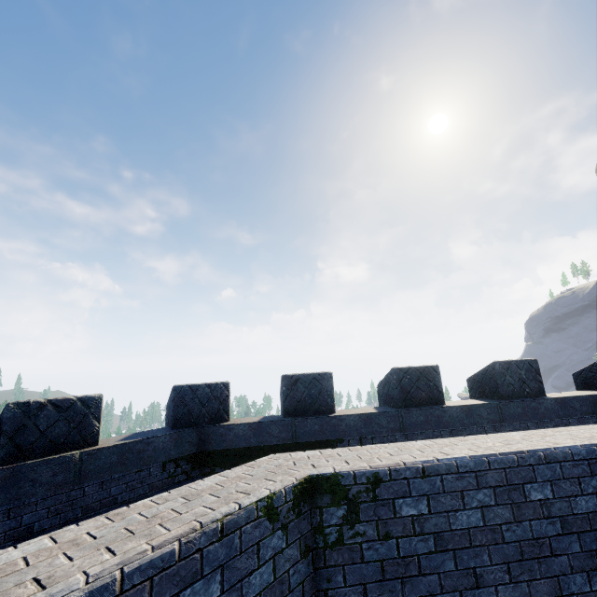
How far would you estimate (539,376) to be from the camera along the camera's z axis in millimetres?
8422

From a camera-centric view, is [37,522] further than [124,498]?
No

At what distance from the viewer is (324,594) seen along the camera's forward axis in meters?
3.10

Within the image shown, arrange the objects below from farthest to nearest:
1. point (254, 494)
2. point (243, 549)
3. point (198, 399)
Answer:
point (198, 399), point (254, 494), point (243, 549)

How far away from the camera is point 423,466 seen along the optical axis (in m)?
3.49

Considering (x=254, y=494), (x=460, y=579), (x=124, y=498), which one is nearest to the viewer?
(x=254, y=494)

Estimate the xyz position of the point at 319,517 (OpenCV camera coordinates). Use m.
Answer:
(0.23, 2.39, 3.26)

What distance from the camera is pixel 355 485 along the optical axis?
3.38 metres

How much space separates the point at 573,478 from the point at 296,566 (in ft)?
11.4

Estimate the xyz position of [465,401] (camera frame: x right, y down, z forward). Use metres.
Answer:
(4.66, 2.87, 8.31)

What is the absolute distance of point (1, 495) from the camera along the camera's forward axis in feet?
14.2

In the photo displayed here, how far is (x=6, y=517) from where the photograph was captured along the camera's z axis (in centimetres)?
434

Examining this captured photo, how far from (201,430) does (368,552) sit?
4.83m

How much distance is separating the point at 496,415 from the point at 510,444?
4.54 metres

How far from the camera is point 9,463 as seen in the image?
181 inches

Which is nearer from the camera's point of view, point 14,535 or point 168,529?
point 168,529

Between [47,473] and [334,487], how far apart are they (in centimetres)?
469

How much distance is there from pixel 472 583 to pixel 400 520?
979 millimetres

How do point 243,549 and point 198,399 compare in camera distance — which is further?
point 198,399

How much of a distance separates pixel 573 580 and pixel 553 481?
99 centimetres

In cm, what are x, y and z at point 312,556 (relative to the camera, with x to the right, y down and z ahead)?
(14, 271, 314)

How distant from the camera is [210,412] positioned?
7242 millimetres

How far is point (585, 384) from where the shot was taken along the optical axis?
9391 mm
